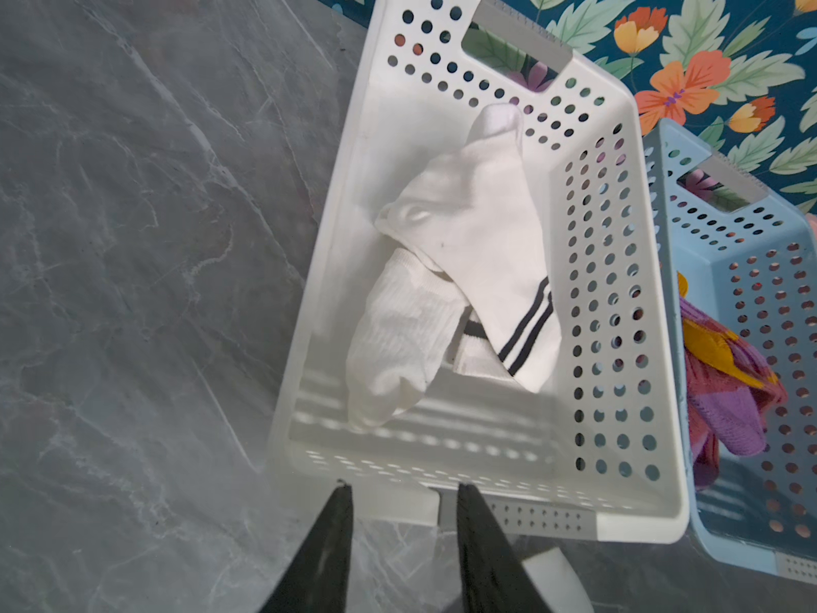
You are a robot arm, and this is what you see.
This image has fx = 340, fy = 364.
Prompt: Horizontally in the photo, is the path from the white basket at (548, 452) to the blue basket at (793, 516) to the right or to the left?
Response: right

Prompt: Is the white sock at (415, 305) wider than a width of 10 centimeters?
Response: No

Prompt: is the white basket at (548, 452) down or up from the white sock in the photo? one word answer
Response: down

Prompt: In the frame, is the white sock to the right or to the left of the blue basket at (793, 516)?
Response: left

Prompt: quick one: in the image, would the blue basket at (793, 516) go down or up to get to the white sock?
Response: up

